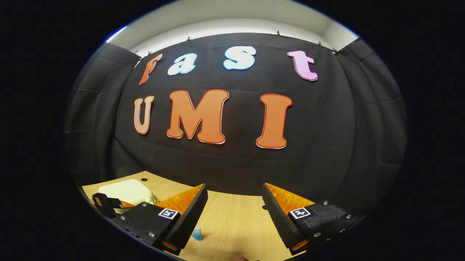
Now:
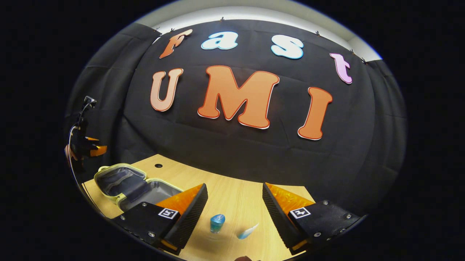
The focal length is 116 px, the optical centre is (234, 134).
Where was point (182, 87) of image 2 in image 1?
[155, 112]
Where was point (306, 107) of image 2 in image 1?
[261, 116]
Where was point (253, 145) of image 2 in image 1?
[215, 160]
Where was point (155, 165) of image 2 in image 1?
[142, 179]
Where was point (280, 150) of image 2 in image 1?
[242, 162]
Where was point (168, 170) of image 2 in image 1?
[151, 183]
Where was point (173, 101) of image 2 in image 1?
[149, 125]
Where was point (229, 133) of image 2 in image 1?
[193, 149]
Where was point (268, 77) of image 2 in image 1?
[219, 94]
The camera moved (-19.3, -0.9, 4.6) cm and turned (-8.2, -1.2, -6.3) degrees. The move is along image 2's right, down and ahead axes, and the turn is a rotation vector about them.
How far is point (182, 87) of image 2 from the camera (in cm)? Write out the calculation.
Match in image 1: (155, 112)
Lens distortion: too large to triangulate
Depth ≈ 55.1 cm
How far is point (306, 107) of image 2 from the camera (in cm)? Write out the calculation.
Match in image 1: (261, 116)
Lens distortion: too large to triangulate
Depth ≈ 46.5 cm
